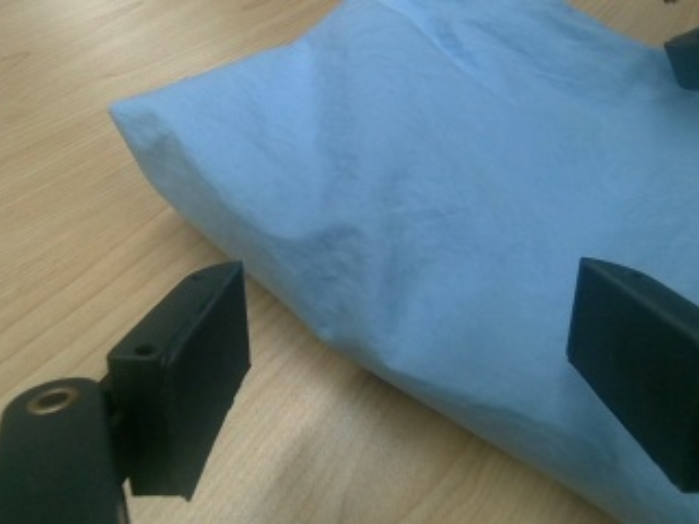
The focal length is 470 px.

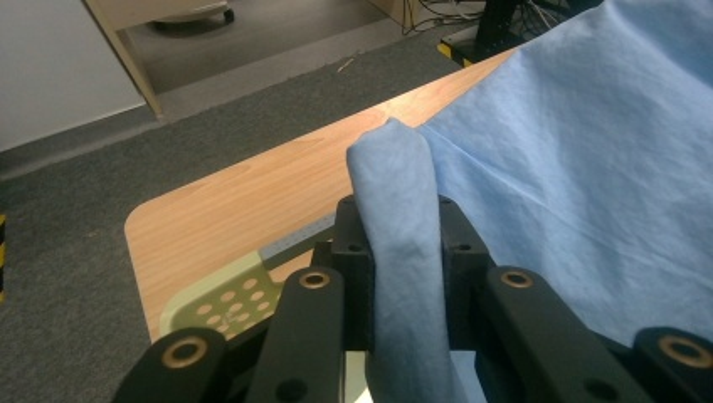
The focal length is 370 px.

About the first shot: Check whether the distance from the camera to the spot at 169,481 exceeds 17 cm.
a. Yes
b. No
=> b
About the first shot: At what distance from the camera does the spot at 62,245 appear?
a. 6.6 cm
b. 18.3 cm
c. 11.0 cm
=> b
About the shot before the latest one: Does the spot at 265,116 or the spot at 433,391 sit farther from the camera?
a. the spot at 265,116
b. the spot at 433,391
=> a
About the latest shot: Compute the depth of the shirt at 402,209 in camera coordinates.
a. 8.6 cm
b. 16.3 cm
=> a
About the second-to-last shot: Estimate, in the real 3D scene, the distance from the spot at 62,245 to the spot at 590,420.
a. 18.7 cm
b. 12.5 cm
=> a
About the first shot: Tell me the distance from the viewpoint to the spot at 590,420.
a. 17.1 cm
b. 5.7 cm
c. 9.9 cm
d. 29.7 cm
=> c
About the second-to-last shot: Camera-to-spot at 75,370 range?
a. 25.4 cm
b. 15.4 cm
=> b
